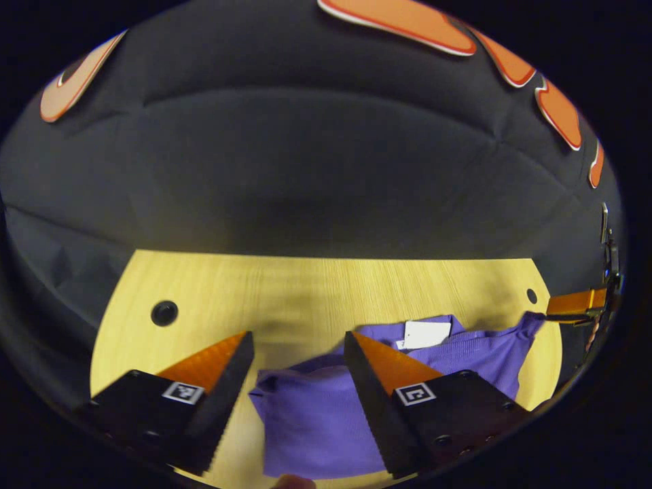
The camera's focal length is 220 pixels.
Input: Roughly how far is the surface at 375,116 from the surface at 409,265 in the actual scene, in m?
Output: 0.334 m.
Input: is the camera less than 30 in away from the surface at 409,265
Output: Yes.
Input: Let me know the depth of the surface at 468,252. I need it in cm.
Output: 38.7 cm.
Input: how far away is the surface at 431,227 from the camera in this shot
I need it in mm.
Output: 305 mm.
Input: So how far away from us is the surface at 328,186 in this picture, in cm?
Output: 23.1 cm.
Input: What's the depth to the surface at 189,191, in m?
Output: 0.219 m.
